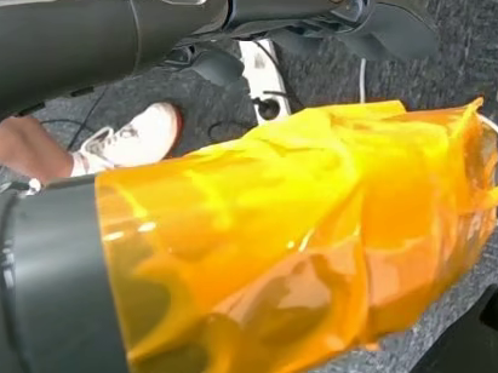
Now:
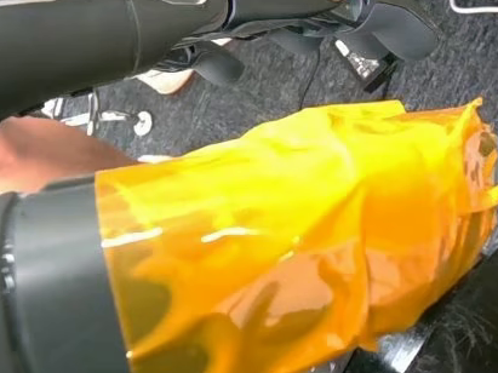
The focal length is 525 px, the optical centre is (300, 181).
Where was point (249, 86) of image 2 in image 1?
hidden
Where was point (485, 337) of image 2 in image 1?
out of view
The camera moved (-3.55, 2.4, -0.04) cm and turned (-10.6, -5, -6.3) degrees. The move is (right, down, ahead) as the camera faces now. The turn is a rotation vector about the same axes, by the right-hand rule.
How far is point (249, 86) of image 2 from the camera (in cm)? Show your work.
Match in image 1: hidden, so can't triangulate
Depth by eye ≈ 92.9 cm
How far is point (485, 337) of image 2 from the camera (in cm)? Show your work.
Match in image 1: out of view, so can't triangulate
Depth by eye ≈ 14.8 cm
